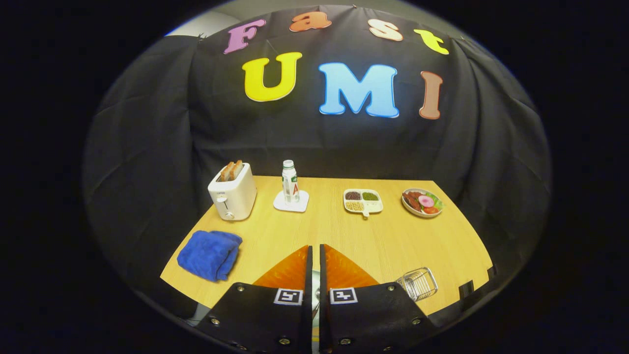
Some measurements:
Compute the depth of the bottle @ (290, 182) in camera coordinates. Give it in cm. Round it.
56 cm
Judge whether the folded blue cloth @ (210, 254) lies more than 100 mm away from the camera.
yes
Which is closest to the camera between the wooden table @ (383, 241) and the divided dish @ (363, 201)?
the wooden table
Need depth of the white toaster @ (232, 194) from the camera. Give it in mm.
453 mm
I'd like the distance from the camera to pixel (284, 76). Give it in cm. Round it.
55 cm
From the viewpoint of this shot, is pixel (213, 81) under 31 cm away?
no
